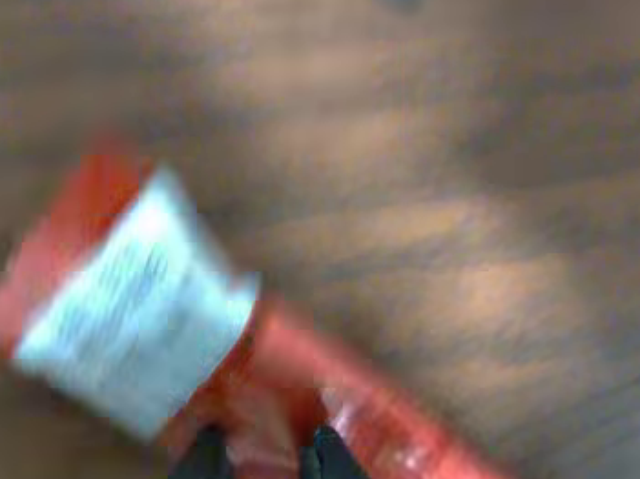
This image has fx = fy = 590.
Question: Which is more close to camera, pixel (604,377) or pixel (51,37)?
(1) pixel (51,37) (2) pixel (604,377)
Answer: 1

Question: So which is further, pixel (53,412) or pixel (515,175)?
(1) pixel (515,175) (2) pixel (53,412)
Answer: 1

Question: I want to know how far pixel (296,93) is from the camera.
(1) 18 cm (2) 10 cm
Answer: 2

Question: Report the depth value at pixel (168,255).
(1) 2 cm (2) 9 cm (3) 4 cm (4) 17 cm
Answer: 2

Question: how far is it pixel (168,255) to pixel (53,412)
(1) 3 cm (2) 14 cm (3) 7 cm
Answer: 1

